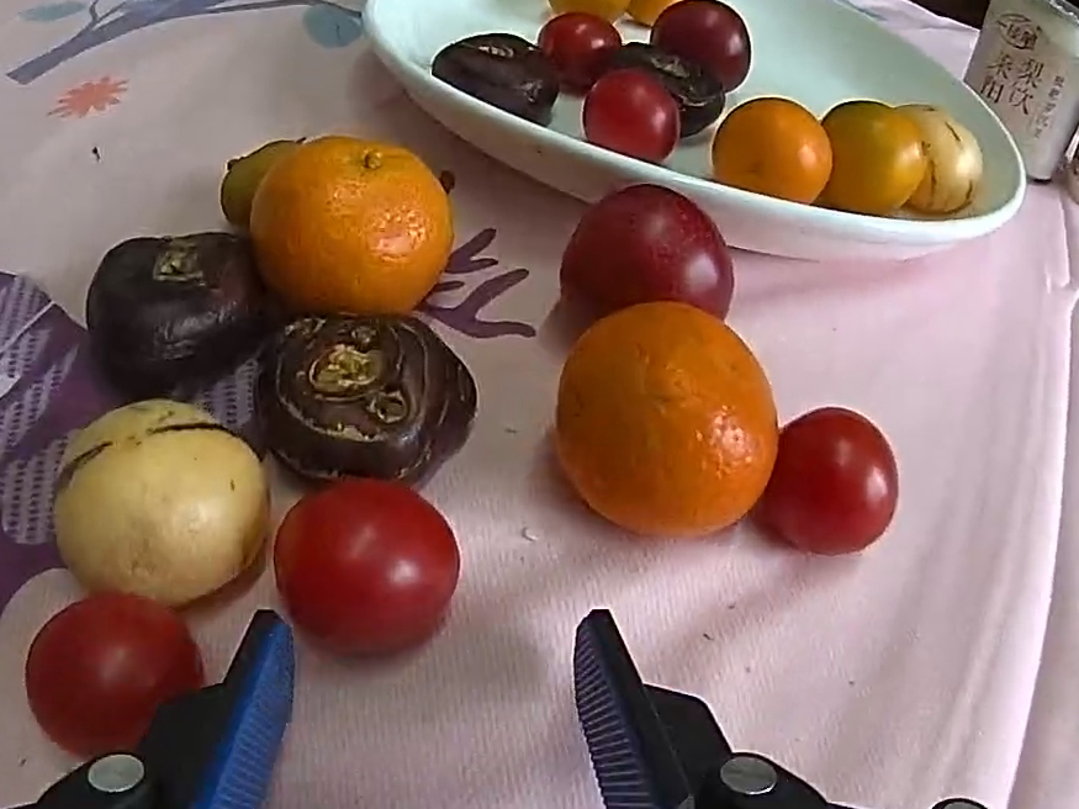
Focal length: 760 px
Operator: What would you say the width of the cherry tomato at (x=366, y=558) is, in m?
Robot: ~0.030m.
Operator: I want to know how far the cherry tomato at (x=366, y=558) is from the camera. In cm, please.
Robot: ~11.7cm.
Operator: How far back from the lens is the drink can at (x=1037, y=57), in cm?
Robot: ~22.6cm.
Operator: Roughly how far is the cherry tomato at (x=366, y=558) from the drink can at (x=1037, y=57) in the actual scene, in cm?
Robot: ~35.3cm.
